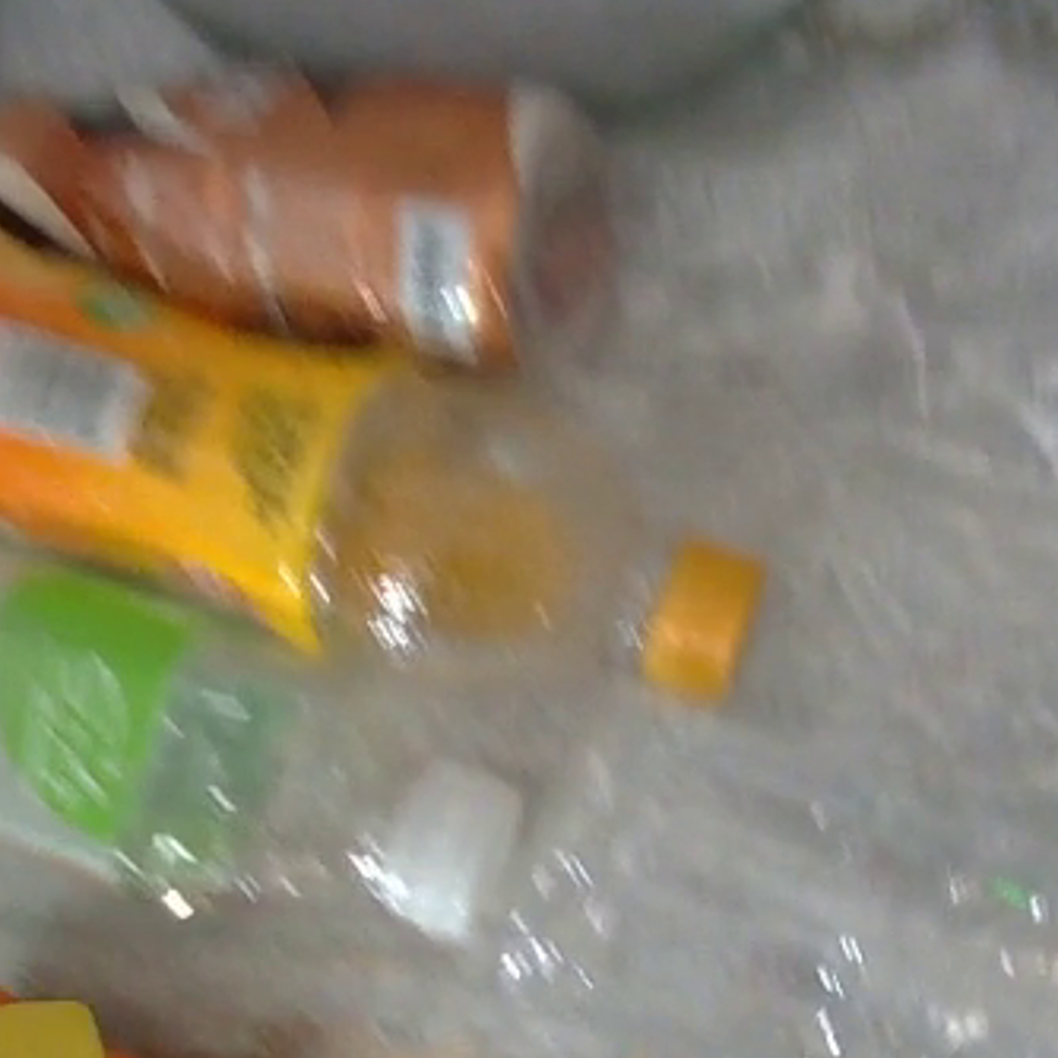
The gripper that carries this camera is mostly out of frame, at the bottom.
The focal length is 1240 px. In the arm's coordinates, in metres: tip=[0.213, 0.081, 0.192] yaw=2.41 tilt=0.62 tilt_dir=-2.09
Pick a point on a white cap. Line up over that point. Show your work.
White cap: at (457, 822)
Where the gripper would land: (735, 885)
Error right in the image ≈ -0.049 m
Error up in the image ≈ 0.015 m
Image right, in the arm's axes = (cos(yaw), sin(yaw)) = (cos(2.41), sin(2.41)) = (-0.744, 0.668)
Image up, in the arm's axes = (-sin(yaw), cos(yaw)) = (-0.668, -0.744)
Move = error right · image right + error up · image up = -0.049 · (-0.744, 0.668) + 0.015 · (-0.668, -0.744) = (0.026, -0.044) m
New position = tip + move = (0.213, 0.081) + (0.026, -0.044) = (0.239, 0.037) m
Length of the move = √(0.026² + (-0.044)²) = 0.051 m
Lined up to begin with (within 0.02 m)? 0.051 ≥ 0.02, so no
